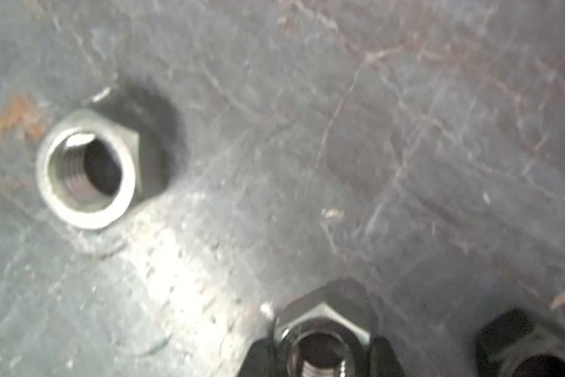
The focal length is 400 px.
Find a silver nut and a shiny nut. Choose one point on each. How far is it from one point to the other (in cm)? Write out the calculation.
Silver nut: pixel (326, 328), depth ≈ 9.0 cm
Shiny nut: pixel (98, 160), depth ≈ 10.0 cm
Offset in the image plane ≈ 6.6 cm
Depth offset = 10.0 - 9.0 = 1.0 cm
Total distance = sqrt(offset in the image plane^2 + depth offset^2) = sqrt(6.6^2 + 1.0^2) = 6.7 cm
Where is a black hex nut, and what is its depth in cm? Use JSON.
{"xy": [534, 368], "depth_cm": 9.1}
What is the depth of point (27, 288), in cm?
10.4
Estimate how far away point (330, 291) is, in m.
0.097
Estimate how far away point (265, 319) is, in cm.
10.0
